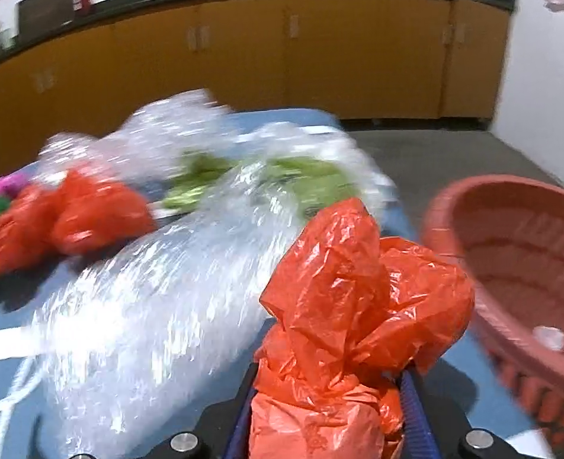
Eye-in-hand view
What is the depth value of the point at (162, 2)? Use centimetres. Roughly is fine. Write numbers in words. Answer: one hundred twenty-eight centimetres
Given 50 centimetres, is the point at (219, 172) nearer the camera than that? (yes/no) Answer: yes
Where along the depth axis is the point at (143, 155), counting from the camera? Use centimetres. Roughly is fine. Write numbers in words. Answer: twenty-nine centimetres
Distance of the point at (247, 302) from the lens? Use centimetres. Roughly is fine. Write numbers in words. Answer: seventeen centimetres
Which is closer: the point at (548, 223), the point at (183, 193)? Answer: the point at (183, 193)
